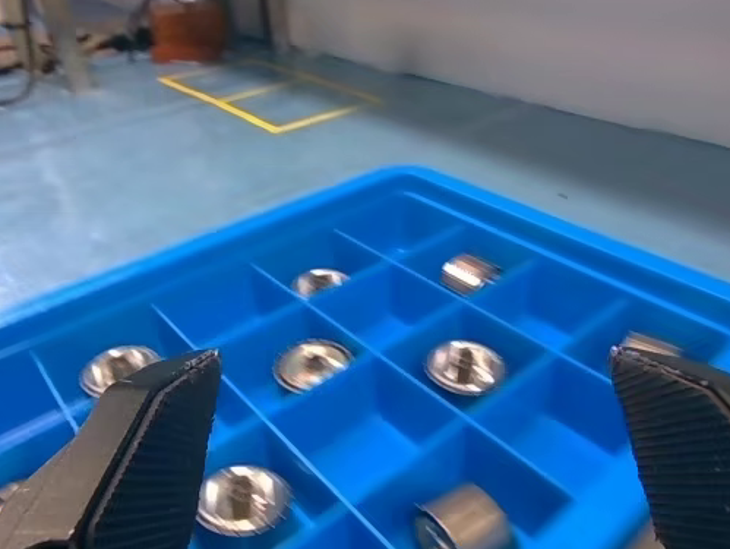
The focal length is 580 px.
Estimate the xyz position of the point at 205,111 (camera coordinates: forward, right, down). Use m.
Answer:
(0.775, -0.213, -0.216)

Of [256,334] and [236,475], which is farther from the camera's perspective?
[256,334]

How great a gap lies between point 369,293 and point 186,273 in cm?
9.5

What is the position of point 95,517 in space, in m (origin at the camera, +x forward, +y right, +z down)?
(0.060, -0.029, 0.026)

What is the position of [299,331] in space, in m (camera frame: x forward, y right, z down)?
(0.282, -0.032, 0.028)

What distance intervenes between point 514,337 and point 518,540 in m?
0.09

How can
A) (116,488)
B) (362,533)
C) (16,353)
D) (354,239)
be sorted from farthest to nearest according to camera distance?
(354,239) > (16,353) > (362,533) > (116,488)

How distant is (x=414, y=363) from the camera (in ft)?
0.89

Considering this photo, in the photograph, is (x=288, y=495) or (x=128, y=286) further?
(x=128, y=286)

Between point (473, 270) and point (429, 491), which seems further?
point (473, 270)

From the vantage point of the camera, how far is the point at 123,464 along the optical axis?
6.5 centimetres

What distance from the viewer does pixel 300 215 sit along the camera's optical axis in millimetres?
327

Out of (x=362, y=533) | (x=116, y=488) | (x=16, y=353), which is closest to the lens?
(x=116, y=488)

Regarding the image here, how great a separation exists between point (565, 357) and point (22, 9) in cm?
92.5

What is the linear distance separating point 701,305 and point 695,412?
200 mm

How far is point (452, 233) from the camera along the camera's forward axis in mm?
340

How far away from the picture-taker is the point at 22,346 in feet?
0.83

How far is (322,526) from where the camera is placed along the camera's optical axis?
18.4cm

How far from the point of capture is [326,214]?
1.110 ft

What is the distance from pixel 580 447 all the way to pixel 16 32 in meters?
0.96

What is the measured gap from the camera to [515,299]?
0.31 m

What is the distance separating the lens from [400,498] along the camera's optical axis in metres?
0.21

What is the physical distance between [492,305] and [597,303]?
51mm
